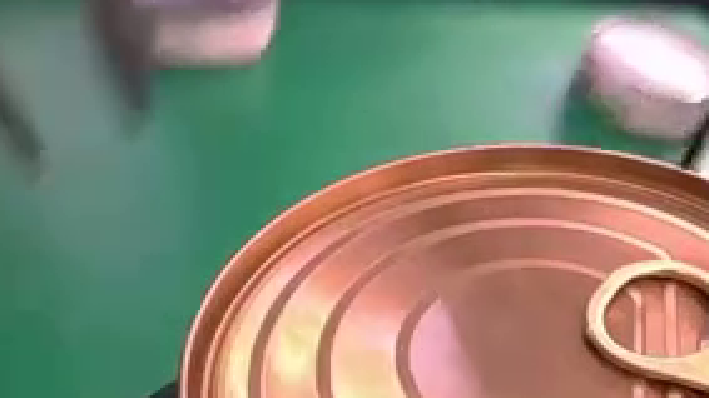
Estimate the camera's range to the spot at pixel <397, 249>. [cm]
Somewhere near 10.6 centimetres.
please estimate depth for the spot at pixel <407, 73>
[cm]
Around 47.7 centimetres.
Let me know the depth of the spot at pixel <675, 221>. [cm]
Looks like 10.4 centimetres.
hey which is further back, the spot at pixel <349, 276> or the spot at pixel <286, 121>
It would be the spot at pixel <286, 121>.
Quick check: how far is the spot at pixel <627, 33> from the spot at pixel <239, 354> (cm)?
Best guess: 44.3 centimetres.
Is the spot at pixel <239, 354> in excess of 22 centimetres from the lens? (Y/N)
N.
